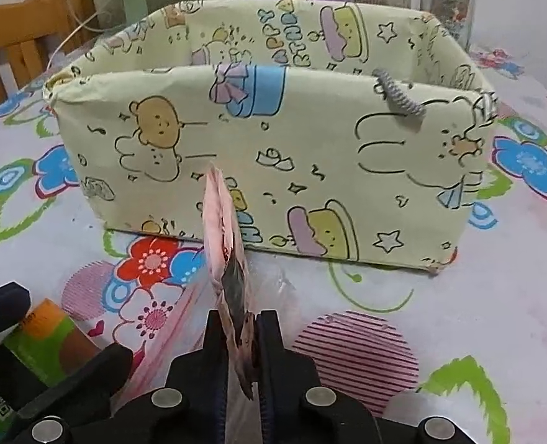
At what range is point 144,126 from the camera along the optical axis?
14.6 centimetres

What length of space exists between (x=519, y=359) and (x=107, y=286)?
21.0cm

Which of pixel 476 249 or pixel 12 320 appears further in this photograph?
pixel 476 249

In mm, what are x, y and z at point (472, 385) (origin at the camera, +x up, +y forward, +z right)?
(-70, 140, 88)

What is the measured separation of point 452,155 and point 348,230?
0.192 ft

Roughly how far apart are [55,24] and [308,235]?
680mm

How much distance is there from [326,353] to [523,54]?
0.68 metres

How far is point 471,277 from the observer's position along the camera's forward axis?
183 mm

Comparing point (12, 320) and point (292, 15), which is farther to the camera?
point (292, 15)

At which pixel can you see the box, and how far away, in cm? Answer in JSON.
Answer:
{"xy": [274, 149], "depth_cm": 14.7}

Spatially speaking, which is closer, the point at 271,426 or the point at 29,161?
the point at 271,426

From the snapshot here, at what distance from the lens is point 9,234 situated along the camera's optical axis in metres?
0.21

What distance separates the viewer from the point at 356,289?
0.594 ft

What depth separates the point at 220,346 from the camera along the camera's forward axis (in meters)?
0.10

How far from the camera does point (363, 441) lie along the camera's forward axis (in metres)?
0.06

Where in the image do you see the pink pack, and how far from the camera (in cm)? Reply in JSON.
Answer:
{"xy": [225, 261], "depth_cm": 10.0}

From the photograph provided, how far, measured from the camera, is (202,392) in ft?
0.27

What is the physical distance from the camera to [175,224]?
19.0cm

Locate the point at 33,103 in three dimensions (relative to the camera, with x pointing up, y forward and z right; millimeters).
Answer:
(144, 376, -283)
